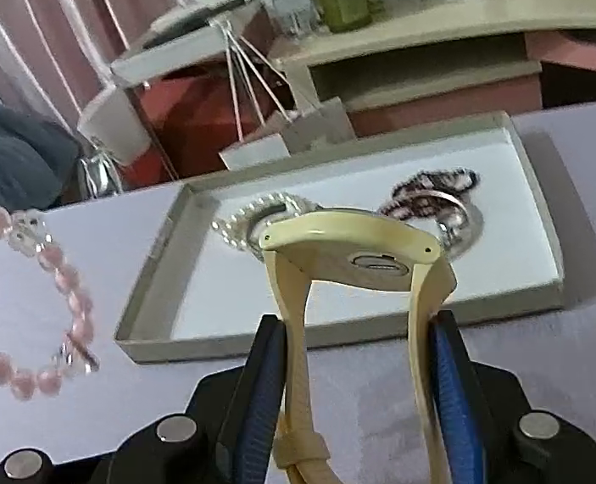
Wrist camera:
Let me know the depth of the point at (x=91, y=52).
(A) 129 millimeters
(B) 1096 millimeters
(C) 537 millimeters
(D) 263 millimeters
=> (B)
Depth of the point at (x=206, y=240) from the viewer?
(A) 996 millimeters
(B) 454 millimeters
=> (B)
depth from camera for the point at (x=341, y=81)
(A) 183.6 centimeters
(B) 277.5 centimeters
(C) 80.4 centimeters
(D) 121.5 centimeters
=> (C)
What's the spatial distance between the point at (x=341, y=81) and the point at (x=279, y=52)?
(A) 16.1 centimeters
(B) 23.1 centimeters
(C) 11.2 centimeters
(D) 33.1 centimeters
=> (C)
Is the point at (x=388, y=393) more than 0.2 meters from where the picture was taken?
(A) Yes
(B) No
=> (A)
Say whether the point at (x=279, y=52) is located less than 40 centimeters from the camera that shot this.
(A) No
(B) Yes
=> (A)
